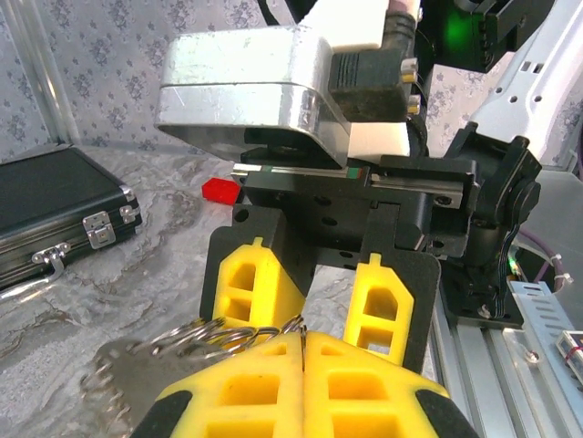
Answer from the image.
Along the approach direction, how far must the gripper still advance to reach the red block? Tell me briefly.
Around 416 mm forward.
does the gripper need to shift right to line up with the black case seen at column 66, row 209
No.
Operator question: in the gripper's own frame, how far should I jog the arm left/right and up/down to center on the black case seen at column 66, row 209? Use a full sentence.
It's 250 mm left and 81 mm down in the gripper's frame.
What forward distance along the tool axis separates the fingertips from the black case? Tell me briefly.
That'd be 274 mm.
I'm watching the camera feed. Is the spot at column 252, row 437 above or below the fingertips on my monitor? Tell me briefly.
The spot at column 252, row 437 appears below the fingertips in the photo.
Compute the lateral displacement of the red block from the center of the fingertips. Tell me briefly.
I'd say 116 mm left.
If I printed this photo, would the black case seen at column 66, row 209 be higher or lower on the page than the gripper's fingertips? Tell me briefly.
In the photo, the black case seen at column 66, row 209 appears higher than the gripper's fingertips.
